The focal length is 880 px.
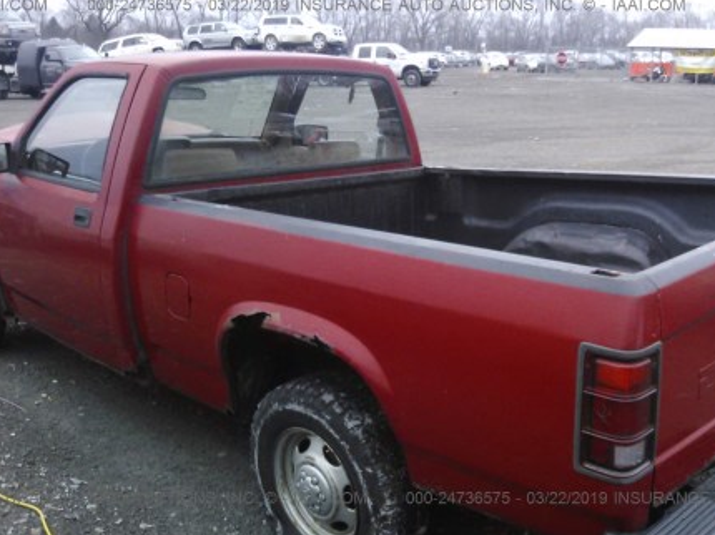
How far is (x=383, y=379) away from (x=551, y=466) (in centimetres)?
60

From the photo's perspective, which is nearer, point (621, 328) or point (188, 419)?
point (621, 328)

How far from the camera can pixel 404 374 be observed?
2.61 meters

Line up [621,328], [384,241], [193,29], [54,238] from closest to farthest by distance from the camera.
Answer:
[621,328]
[384,241]
[54,238]
[193,29]

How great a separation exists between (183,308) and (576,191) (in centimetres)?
197

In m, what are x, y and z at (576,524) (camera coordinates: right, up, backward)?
(0.60, -0.70, -2.37)

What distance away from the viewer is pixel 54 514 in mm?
3596

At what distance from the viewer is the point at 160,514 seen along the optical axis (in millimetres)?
3600

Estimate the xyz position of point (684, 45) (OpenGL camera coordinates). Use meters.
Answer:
(23.32, 15.84, -62.66)

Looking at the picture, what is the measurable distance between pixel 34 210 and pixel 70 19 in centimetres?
7627

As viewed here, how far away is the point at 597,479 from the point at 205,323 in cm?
166

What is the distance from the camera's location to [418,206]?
4.75 m

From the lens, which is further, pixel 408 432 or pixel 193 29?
pixel 193 29

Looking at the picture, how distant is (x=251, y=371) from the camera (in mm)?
3437

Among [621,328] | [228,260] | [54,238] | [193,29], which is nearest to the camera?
[621,328]

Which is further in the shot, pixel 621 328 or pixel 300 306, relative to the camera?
pixel 300 306

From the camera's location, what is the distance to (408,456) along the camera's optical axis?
2.74 m

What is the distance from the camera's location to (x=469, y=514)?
3511mm

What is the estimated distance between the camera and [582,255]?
405 cm

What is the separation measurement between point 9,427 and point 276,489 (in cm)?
181

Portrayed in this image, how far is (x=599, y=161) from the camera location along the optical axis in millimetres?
14069

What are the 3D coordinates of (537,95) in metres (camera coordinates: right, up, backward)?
(7.26, 6.92, -35.50)

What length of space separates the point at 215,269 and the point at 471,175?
1.83 meters
